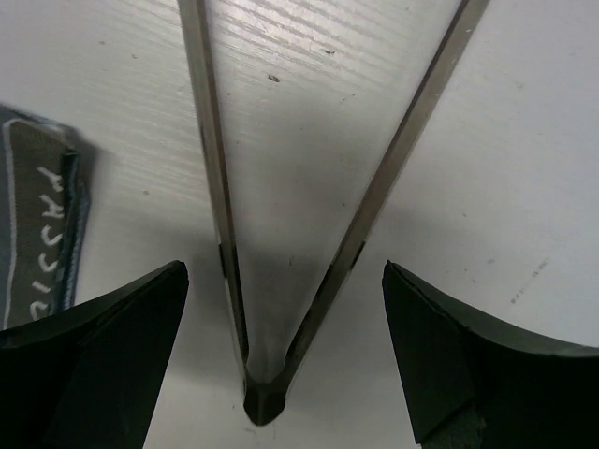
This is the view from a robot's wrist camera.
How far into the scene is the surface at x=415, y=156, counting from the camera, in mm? 146mm
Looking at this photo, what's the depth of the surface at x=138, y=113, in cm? 13.7cm
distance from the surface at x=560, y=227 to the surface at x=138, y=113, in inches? 7.1in
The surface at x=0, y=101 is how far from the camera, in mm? 134mm
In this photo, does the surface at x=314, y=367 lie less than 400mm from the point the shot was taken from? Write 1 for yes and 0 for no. 1
